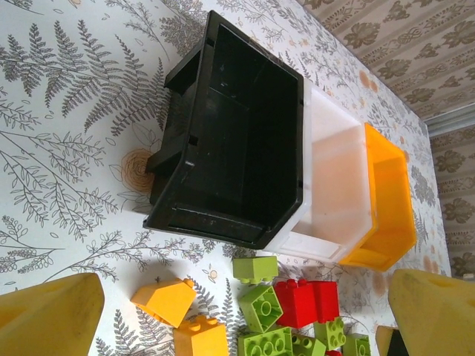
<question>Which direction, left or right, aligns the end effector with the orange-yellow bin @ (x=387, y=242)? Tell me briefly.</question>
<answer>Right, no doubt.</answer>
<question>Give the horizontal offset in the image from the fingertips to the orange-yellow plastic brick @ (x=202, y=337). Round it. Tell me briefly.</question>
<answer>About 3 centimetres to the left, I think.</answer>
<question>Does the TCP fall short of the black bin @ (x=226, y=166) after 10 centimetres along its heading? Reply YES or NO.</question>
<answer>YES</answer>
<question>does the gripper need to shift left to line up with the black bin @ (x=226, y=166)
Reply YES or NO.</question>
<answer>YES</answer>
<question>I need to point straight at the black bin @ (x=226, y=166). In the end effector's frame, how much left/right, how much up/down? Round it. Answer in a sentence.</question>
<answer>Move the gripper 2 centimetres to the left and 5 centimetres down.</answer>
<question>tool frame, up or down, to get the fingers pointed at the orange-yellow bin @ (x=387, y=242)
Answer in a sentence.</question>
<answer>Go down.</answer>
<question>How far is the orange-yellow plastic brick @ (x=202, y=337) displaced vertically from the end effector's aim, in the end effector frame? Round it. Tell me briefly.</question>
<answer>About 14 centimetres down.</answer>
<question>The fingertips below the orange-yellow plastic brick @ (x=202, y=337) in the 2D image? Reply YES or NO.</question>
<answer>NO.</answer>
